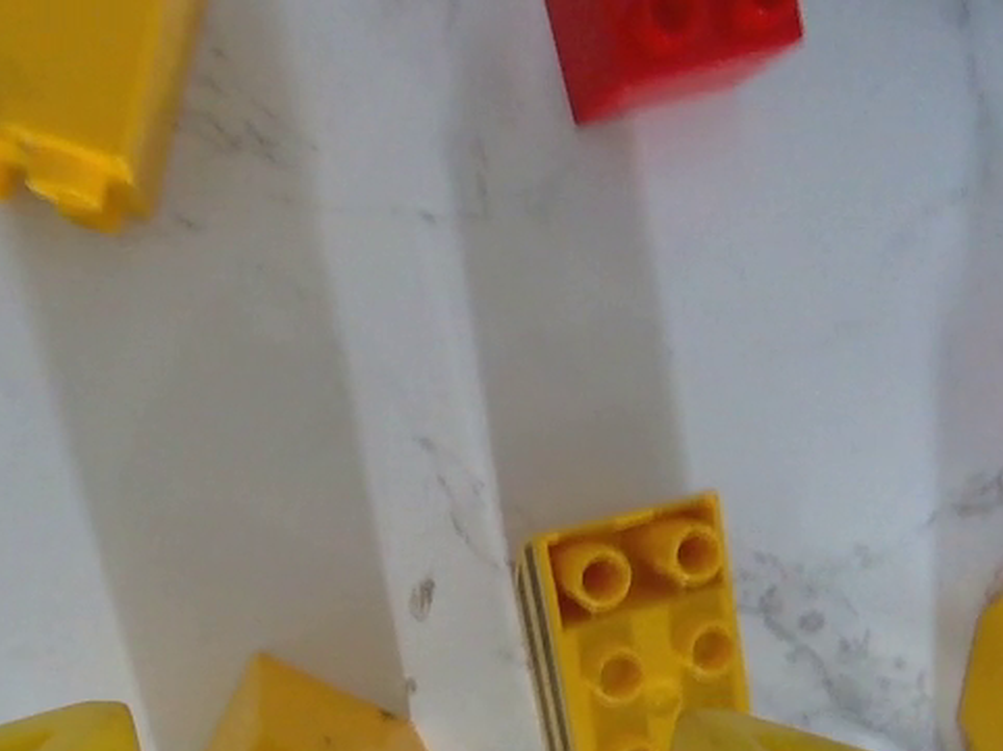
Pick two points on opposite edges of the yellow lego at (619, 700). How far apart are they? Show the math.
Physical span ≈ 3.4 cm
Edge pixels: (542, 715), (744, 676)
Span in pixels = √((744 − 542)² + (715 − 676)²) = 206 px
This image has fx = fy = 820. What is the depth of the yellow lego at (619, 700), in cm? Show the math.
Distance from the camera = focal length × physical span ÷ span in pixels = 820 × 3.4 ÷ 206 = 13.5 cm
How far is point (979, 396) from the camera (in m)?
0.160
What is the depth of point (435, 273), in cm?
13.9
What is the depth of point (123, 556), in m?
0.135
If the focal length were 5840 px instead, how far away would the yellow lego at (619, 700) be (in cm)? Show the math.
Distance from the camera = focal length × physical span ÷ span in pixels = 5840 × 3.4 ÷ 206 = 96.4 cm
